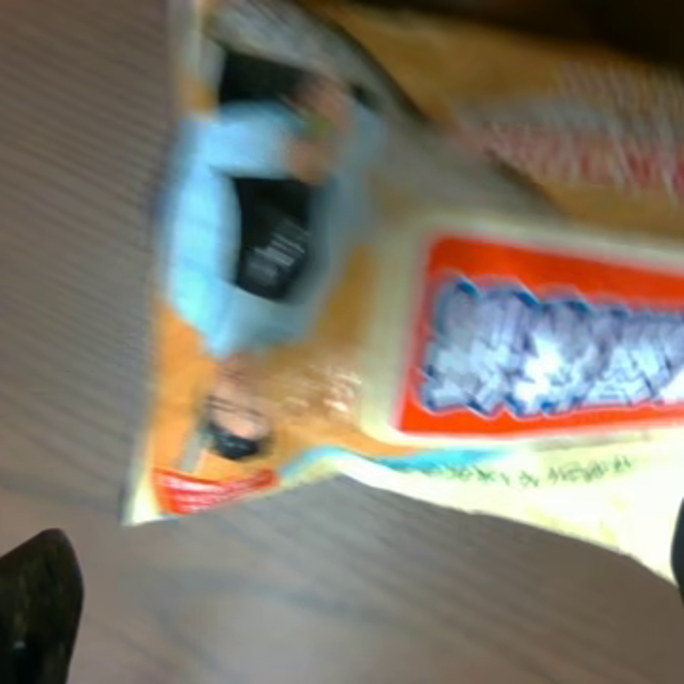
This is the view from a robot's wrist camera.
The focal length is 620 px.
Relative to the gripper's fingertips, the snack packet at (540, 342) is positioned 3.8 cm right, 1.7 cm up and 4.5 cm forward.
